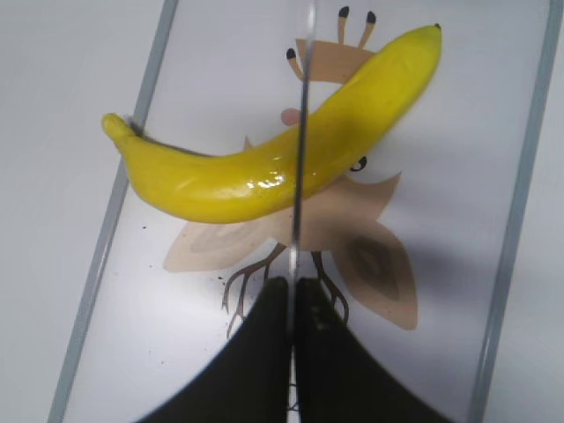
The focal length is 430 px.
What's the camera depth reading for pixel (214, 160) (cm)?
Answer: Approximately 21.0 centimetres
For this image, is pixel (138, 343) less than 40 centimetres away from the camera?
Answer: Yes
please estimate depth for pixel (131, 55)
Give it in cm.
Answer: Approximately 24.3 centimetres
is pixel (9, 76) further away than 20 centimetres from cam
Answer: Yes
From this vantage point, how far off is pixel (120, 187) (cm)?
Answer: Approximately 23.3 centimetres
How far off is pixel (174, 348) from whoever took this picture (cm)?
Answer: Approximately 22.9 centimetres
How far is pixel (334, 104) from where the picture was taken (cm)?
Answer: Approximately 20.8 centimetres
